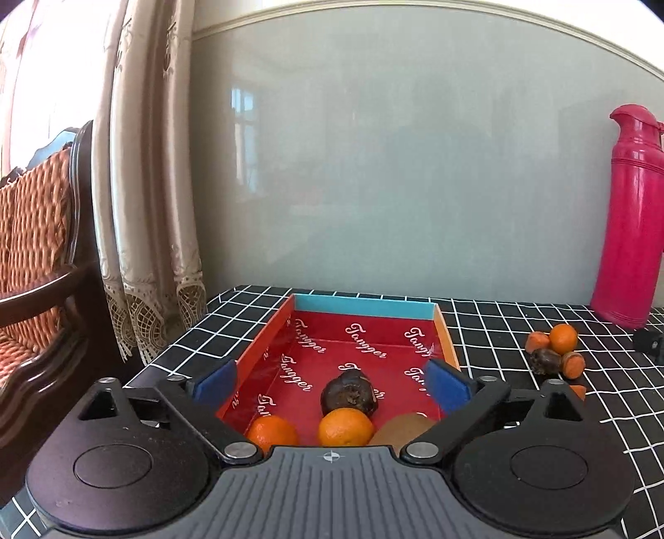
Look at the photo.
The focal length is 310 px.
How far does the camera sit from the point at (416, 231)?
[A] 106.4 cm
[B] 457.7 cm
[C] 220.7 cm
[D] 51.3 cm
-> D
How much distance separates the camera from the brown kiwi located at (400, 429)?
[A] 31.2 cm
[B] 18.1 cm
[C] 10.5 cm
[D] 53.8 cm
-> B
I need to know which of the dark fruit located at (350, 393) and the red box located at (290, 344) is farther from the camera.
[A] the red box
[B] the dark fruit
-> A
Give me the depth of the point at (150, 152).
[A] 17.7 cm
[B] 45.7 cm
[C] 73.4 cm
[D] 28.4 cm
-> B
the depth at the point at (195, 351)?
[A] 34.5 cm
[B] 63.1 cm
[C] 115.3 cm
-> A
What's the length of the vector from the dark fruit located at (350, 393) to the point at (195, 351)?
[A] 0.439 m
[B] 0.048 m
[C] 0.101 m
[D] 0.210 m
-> D
